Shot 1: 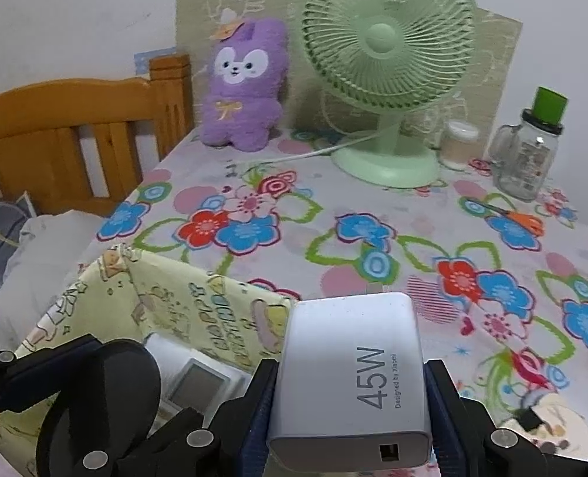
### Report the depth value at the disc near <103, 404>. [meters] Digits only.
0.110

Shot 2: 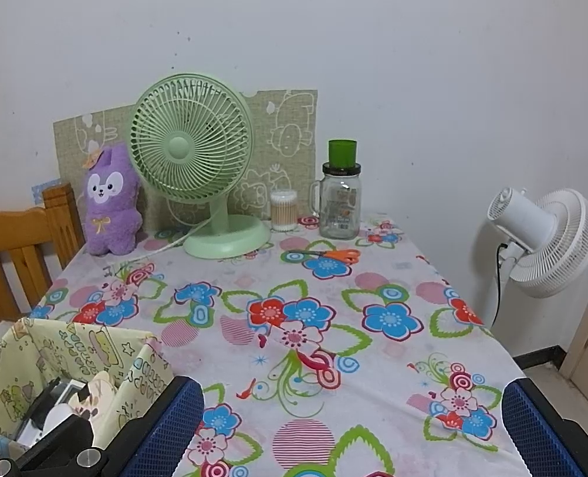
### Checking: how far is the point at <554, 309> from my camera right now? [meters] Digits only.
1.050

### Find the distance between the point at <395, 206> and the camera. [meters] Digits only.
0.832

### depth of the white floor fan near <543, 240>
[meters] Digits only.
0.683

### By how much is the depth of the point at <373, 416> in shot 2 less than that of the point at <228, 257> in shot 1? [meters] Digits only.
0.060

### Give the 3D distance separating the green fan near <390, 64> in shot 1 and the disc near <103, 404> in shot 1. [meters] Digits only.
0.400

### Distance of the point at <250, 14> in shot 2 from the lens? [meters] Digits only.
0.630

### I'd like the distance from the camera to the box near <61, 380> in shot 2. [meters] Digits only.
0.327

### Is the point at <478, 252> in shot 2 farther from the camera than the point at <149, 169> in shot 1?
Yep

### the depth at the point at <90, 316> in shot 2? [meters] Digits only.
0.488

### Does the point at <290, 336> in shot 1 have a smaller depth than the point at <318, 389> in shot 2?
Yep

